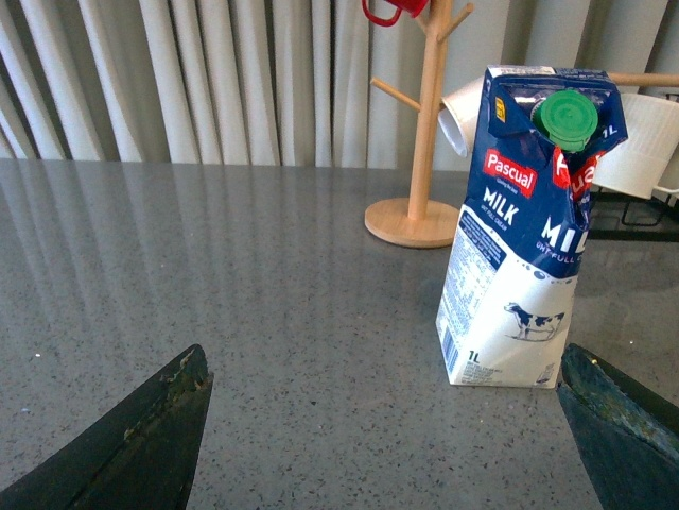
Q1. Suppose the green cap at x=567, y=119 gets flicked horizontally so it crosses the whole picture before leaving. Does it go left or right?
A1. left

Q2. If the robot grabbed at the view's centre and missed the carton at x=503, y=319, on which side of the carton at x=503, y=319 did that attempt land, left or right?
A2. left

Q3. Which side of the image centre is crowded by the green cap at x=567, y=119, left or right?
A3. right

